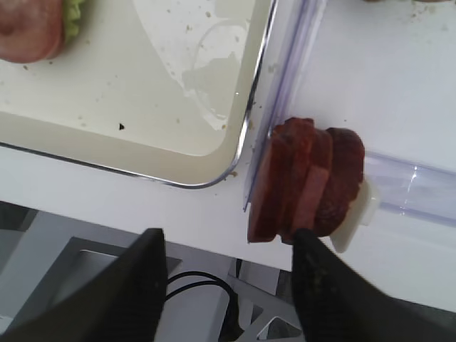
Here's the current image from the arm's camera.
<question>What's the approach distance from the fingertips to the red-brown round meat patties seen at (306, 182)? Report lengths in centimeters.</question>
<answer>4.3cm in the pointing direction.</answer>
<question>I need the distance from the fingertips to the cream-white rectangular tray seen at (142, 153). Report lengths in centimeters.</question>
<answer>The gap is 11.7cm.</answer>
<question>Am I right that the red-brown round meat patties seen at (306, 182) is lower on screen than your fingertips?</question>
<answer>No.</answer>
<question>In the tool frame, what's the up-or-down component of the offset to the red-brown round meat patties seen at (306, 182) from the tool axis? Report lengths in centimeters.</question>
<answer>Just 0.8cm up.</answer>
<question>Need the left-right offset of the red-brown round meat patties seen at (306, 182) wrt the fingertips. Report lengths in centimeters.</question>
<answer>Around 3.5cm to the right.</answer>
